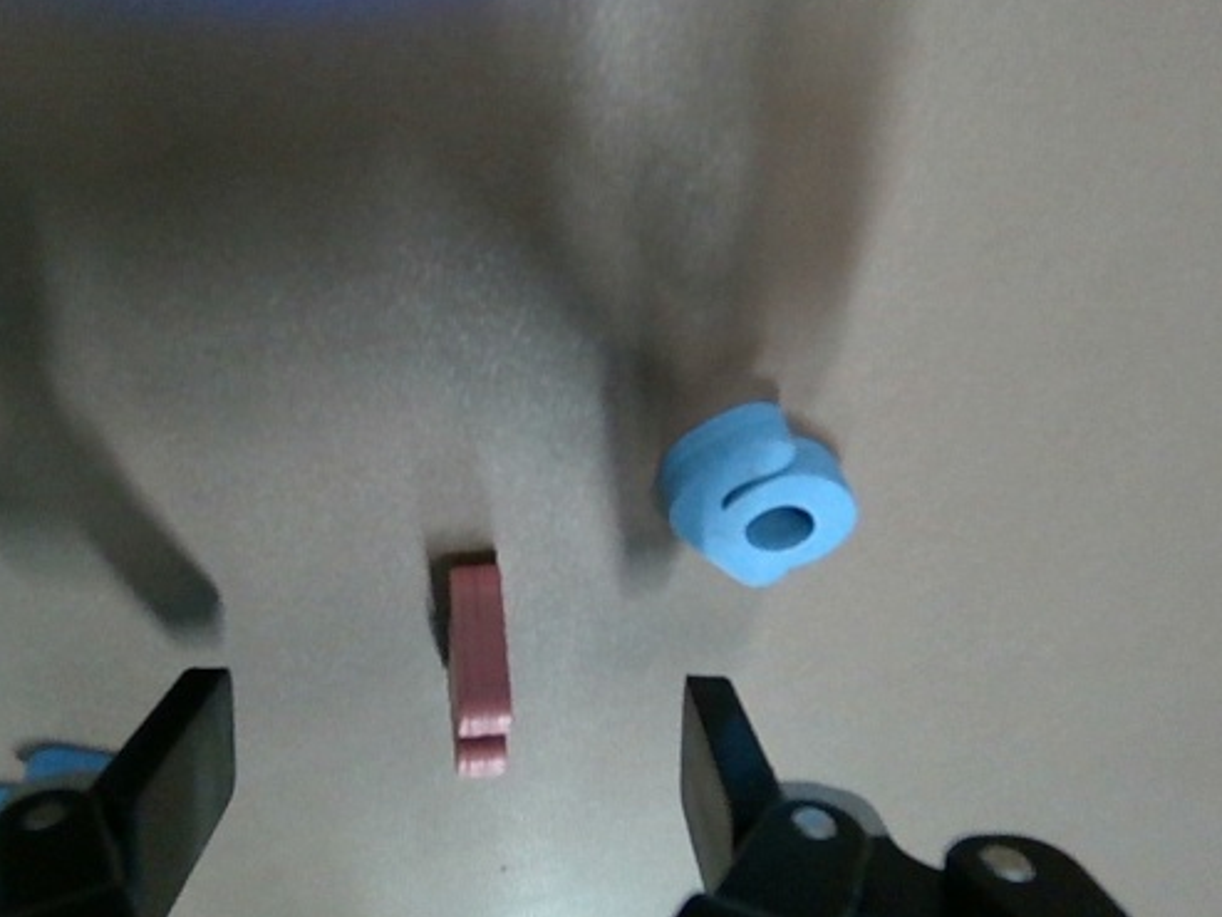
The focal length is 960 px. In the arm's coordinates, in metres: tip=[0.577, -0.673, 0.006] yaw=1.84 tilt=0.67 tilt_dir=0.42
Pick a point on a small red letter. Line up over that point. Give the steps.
Small red letter: pixel (477, 662)
Where the gripper would land: (451, 664)
Error right in the picture ~ 0.005 m
Error up in the picture ~ 0.026 m
Picture right, in the arm's axes = (cos(yaw), sin(yaw)) = (cos(1.84), sin(1.84)) = (-0.266, 0.964)
Picture up, in the arm's axes = (-sin(yaw), cos(yaw)) = (-0.964, -0.266)
Move = error right * picture right + error up * picture up = 0.005 * (-0.266, 0.964) + 0.026 * (-0.964, -0.266) = (-0.026, -0.002) m
Goal = tip + move = (0.577, -0.673) + (-0.026, -0.002) = (0.551, -0.675) m
Distance to move = sqrt((-0.026)**2 + (-0.002)**2) = 0.026 m
Lined up to begin with (within 0.02 m)? 0.026 >= 0.02, so no
